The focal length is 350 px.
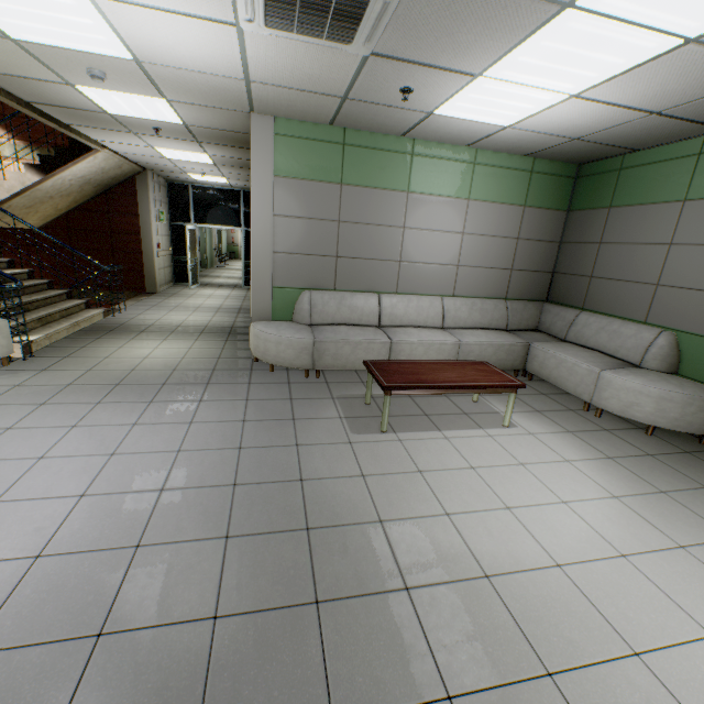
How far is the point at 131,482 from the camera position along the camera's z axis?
2594 mm

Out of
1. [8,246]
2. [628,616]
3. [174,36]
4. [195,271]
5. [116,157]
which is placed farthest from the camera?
[195,271]

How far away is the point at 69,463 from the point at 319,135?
4.61 m

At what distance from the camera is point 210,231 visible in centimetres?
1848

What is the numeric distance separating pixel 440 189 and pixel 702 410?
4.17 metres

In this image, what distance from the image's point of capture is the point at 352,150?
4867mm

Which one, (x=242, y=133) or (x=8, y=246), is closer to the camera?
(x=242, y=133)

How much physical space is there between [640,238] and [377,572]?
535 cm

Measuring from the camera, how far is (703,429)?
12.3 ft

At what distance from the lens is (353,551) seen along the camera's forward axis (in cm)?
216

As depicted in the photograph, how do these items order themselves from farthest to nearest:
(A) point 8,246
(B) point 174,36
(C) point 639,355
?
1. (A) point 8,246
2. (C) point 639,355
3. (B) point 174,36

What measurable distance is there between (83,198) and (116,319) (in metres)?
4.23

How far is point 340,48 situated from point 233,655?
3.91 m

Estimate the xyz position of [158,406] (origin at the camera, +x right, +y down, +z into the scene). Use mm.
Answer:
(-2049, 578, 3736)

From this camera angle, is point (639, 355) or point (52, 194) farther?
point (52, 194)

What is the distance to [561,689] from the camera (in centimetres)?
155

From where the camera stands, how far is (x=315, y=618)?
69.2 inches

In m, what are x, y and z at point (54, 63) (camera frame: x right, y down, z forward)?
(-2.97, -2.88, 3.51)

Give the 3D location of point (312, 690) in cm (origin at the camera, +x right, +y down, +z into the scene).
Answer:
(-16, 142, 148)

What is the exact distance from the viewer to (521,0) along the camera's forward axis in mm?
2137

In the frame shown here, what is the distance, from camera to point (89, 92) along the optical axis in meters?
4.23

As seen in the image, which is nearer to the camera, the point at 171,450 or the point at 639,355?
the point at 171,450

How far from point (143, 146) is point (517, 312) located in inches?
301
